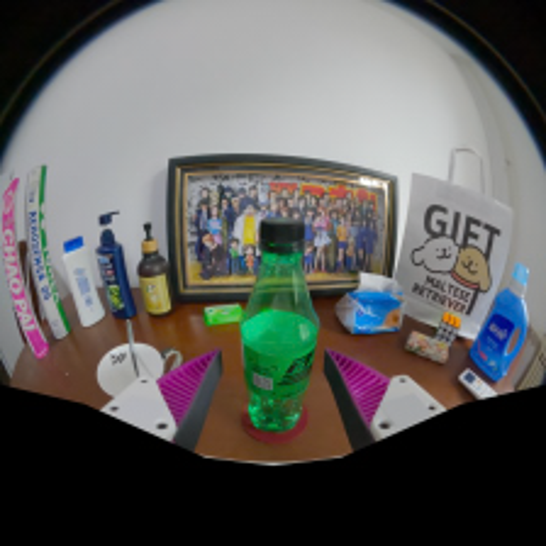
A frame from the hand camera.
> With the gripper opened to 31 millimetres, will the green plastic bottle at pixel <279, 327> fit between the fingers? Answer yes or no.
No.
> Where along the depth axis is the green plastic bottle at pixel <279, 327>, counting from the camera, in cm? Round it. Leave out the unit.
14
